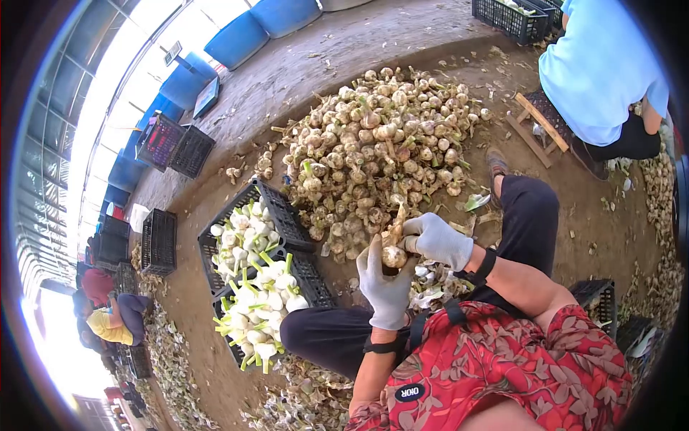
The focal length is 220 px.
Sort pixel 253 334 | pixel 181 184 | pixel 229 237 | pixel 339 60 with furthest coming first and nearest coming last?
pixel 181 184 → pixel 339 60 → pixel 229 237 → pixel 253 334

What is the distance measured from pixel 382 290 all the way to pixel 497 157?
0.649m

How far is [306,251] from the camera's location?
2.544ft

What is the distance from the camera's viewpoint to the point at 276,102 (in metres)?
1.019

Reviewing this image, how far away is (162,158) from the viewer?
82.8 centimetres

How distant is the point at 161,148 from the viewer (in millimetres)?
803

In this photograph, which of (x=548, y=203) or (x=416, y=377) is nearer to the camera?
(x=416, y=377)

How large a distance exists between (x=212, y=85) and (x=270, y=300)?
1.742 metres

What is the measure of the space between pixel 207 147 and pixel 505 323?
150.1 centimetres

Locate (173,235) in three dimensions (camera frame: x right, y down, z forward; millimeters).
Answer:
(-1161, 156, 1068)

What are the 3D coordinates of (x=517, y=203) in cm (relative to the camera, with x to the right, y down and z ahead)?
(32.6, -1.5, 35.2)

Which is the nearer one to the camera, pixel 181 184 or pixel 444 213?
pixel 444 213

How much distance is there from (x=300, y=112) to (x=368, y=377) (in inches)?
41.86

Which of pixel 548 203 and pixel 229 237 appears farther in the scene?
pixel 229 237

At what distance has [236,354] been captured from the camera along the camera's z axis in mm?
588

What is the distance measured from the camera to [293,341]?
0.379 m

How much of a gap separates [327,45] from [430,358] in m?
1.510

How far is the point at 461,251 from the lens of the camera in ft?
0.960

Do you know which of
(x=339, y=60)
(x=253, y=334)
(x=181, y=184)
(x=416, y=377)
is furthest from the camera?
(x=181, y=184)

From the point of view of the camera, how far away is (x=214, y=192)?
1113mm

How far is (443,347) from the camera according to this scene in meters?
0.276

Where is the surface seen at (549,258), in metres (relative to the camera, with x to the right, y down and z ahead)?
(0.374, 0.091, 0.289)

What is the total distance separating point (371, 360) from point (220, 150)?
1.248 metres
